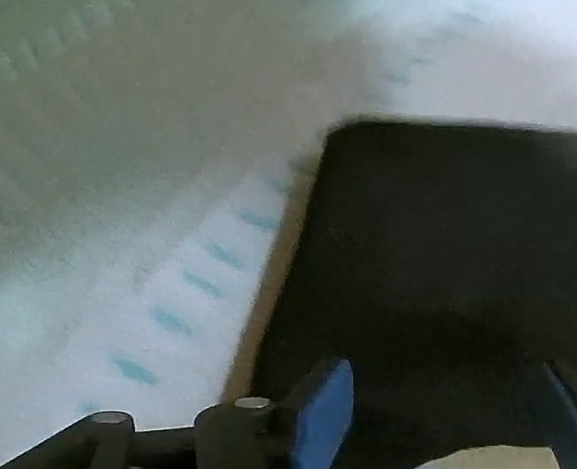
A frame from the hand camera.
Prompt: In terms of distance to the camera, which is greater: the spot at pixel column 395, row 255 or the spot at pixel column 500, row 354?
Response: The spot at pixel column 395, row 255.

Prompt: In terms of distance to the camera, which is greater: the spot at pixel column 192, row 281 or the spot at pixel column 304, row 428?
Response: The spot at pixel column 192, row 281.

Prompt: In terms of distance to the camera, which is greater: the spot at pixel column 452, row 152 or the spot at pixel column 203, row 116?
Response: The spot at pixel column 203, row 116.

Prompt: Where along the depth axis is the spot at pixel column 61, row 246, counting from the camera?
Response: 31.4 cm.

